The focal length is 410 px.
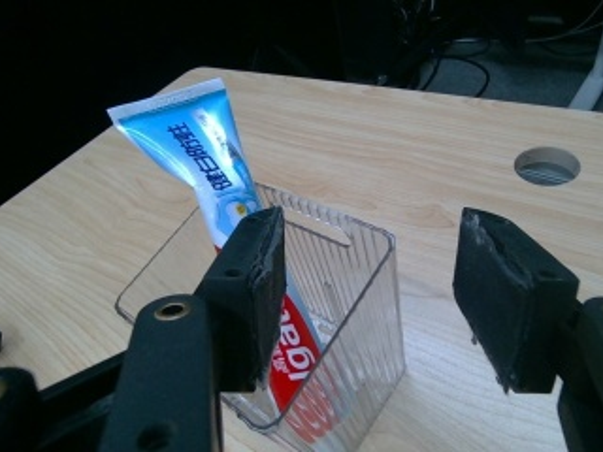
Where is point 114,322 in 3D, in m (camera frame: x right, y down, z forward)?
(-0.148, 0.077, 0.340)

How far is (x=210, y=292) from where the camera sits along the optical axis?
0.245 feet

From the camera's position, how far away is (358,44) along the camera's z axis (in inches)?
57.23

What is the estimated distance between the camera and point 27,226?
47.4 cm

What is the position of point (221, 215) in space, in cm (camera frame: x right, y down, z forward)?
(-3.5, -0.5, 18.6)

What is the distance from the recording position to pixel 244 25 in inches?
55.00

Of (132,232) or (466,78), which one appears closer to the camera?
(132,232)

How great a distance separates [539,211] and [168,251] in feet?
0.847

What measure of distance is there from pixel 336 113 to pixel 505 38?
51.28 inches

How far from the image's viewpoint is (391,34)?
1.461 m

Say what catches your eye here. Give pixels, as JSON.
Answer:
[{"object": "clear plastic box", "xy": [368, 283]}]

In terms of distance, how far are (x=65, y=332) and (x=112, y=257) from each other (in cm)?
7.6

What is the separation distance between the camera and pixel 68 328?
13.80 inches

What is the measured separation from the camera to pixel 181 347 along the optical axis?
6.2cm

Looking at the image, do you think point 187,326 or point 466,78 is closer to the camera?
point 187,326

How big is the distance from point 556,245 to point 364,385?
175 millimetres

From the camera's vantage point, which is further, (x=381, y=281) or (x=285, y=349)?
(x=285, y=349)

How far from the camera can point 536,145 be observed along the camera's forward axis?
0.337 m
